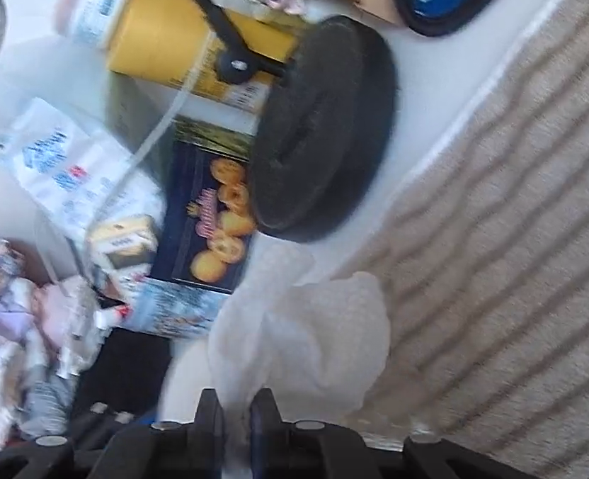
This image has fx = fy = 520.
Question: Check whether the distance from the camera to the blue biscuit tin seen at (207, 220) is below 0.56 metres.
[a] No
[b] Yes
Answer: b

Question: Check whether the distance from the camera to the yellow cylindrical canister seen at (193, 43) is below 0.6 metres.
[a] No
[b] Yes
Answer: b

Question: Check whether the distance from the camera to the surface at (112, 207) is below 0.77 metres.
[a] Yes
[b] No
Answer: a

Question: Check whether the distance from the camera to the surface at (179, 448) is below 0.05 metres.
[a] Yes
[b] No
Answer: b

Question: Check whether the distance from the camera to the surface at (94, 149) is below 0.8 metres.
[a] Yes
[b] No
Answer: a

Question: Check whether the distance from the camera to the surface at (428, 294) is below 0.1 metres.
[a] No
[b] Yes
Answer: a

